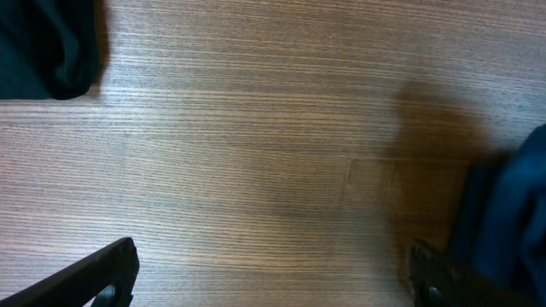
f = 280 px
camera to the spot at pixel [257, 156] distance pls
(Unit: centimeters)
20.6 cm
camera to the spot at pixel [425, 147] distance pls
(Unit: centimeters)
21.7 cm
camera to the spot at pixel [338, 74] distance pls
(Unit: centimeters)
19.8 cm
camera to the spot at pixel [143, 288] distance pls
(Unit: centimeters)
22.0 cm
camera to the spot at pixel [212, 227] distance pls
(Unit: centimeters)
21.4 cm
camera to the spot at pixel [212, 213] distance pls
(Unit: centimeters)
21.2 cm
